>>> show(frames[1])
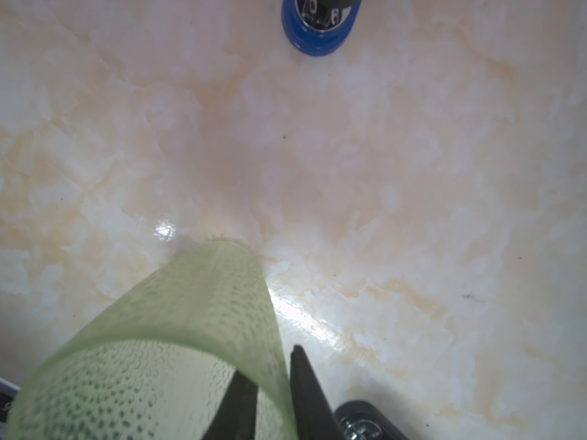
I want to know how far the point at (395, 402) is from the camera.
19.4cm or so.

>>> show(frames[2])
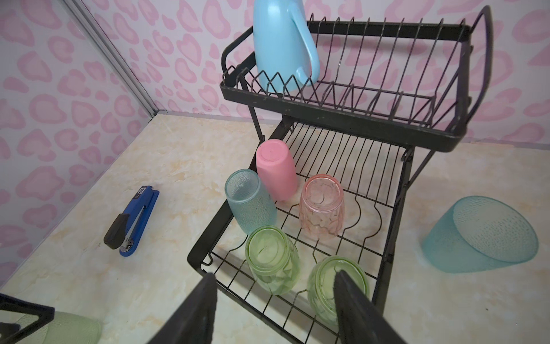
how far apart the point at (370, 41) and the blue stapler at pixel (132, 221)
Estimated: 61.5cm.

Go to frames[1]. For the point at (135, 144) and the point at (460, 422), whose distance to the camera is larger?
The point at (460, 422) sits farther back.

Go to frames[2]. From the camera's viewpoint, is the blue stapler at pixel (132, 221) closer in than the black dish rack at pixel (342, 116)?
no

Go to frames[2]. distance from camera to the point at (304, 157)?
The point at (304, 157) sits about 47.4cm away.

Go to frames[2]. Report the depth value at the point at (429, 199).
Somewhere near 37.6cm.

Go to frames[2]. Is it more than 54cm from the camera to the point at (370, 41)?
no

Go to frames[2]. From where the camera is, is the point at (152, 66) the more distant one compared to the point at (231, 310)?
yes

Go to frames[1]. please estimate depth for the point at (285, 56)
Estimated at 13.1cm.

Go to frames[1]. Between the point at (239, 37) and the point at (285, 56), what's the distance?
Close to 2.5cm.

